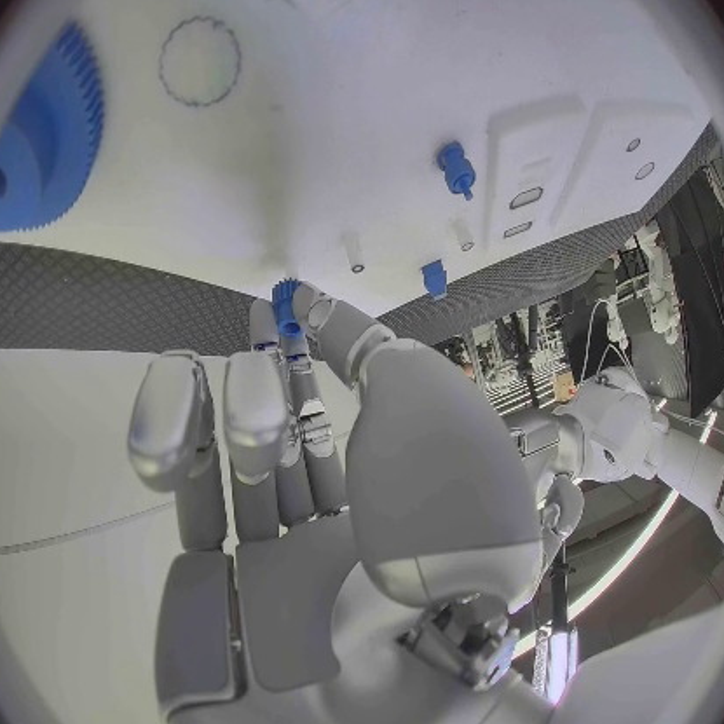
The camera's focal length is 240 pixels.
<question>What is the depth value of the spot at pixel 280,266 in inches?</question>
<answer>5.5 inches</answer>
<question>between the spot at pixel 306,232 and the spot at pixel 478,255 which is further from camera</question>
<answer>the spot at pixel 478,255</answer>
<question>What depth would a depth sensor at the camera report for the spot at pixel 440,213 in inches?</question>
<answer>5.3 inches</answer>
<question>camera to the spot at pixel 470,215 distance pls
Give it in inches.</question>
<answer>5.5 inches</answer>
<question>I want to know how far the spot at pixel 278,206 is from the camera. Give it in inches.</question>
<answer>3.8 inches</answer>
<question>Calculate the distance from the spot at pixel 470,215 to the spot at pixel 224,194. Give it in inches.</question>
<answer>5.7 inches</answer>
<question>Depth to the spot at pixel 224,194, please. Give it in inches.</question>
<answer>3.1 inches</answer>
